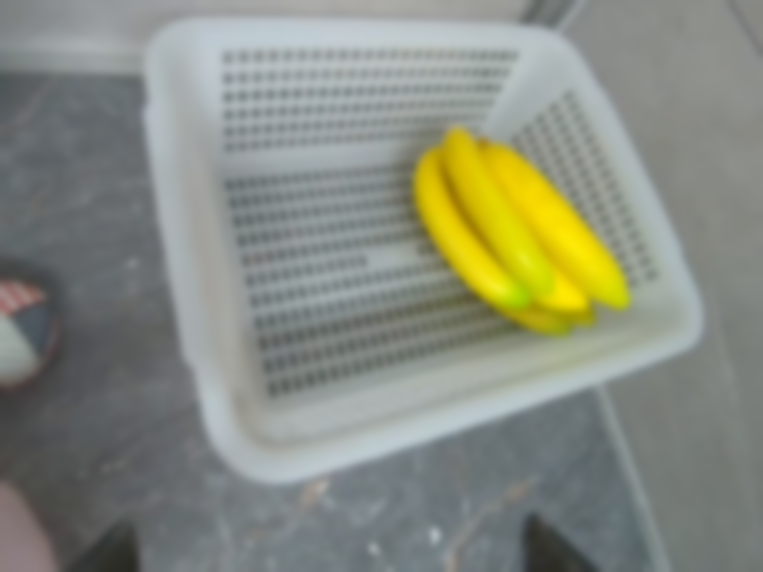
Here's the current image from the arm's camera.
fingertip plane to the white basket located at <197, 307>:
130 mm
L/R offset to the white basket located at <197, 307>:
Left: 73 mm
